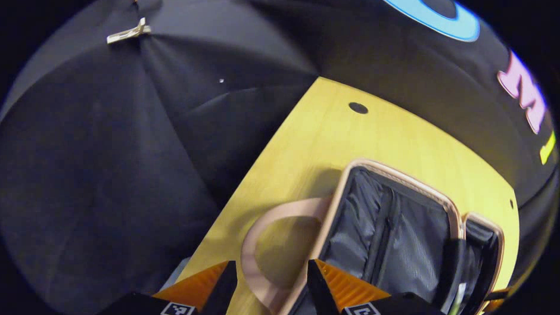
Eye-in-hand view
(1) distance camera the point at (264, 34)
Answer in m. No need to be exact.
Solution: roughly 0.39 metres
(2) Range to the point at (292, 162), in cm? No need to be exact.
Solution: roughly 34 centimetres
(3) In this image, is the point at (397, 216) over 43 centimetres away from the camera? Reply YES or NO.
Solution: NO
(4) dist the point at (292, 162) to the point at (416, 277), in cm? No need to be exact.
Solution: roughly 30 centimetres
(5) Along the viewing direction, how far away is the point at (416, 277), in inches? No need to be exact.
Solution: roughly 6 inches
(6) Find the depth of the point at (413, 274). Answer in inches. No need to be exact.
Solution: roughly 6 inches
